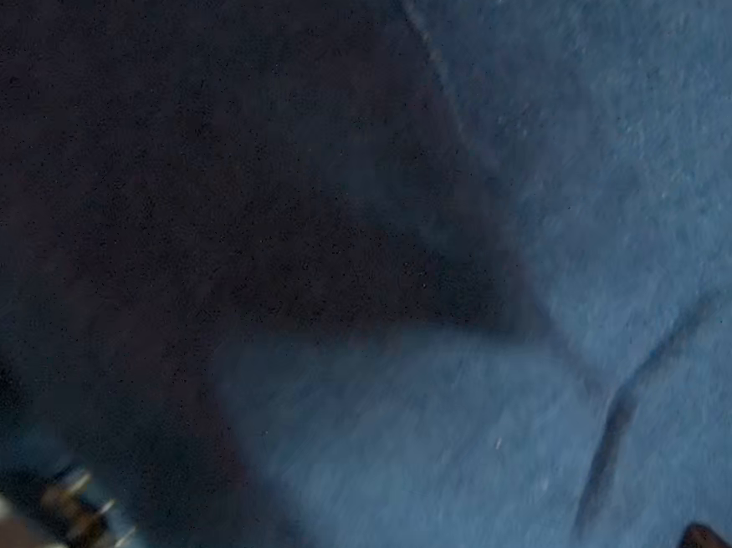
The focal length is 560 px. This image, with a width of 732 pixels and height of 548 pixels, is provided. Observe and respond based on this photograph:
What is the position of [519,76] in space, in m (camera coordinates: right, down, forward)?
(0.031, -0.037, 0.108)

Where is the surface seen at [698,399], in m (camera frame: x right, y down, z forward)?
(0.101, 0.035, 0.168)

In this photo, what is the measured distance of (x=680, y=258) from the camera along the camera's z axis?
14.6 centimetres

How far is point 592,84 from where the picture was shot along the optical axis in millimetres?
116

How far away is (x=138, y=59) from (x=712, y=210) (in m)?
0.14

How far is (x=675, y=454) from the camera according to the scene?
0.551ft

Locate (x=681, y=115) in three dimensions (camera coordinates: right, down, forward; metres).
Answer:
(0.077, -0.036, 0.132)

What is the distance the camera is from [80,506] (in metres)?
0.10

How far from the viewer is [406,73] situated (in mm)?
100

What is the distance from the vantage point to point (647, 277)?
141 millimetres

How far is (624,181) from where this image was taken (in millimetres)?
128

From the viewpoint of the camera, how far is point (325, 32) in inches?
3.68

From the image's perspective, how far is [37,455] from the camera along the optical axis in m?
0.10
